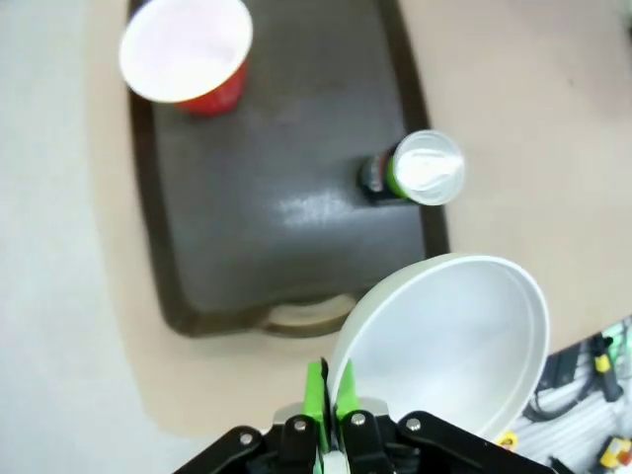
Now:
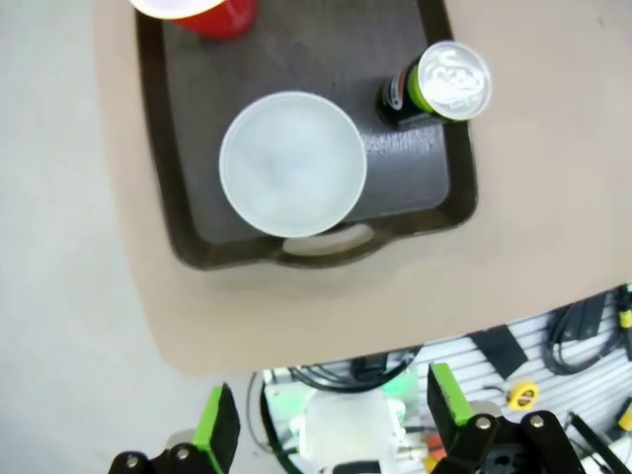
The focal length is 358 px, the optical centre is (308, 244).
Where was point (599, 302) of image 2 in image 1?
[574, 351]
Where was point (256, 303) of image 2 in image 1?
[240, 370]
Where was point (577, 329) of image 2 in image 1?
[553, 377]
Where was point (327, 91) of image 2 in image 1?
[308, 167]
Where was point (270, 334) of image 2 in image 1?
[254, 398]
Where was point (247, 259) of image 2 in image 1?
[232, 328]
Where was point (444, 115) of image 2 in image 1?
[420, 201]
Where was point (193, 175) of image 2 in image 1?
[181, 248]
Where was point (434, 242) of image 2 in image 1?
hidden
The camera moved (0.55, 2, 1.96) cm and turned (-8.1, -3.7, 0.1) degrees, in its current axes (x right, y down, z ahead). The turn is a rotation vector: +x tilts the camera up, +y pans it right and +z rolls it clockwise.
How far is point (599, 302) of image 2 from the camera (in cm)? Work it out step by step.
Same point in image 1: (574, 351)
Lens distortion: too large to triangulate
Depth by eye ≈ 44.7 cm
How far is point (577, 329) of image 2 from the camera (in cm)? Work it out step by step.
Same point in image 1: (553, 377)
Lens distortion: too large to triangulate
Depth by eye ≈ 46.7 cm
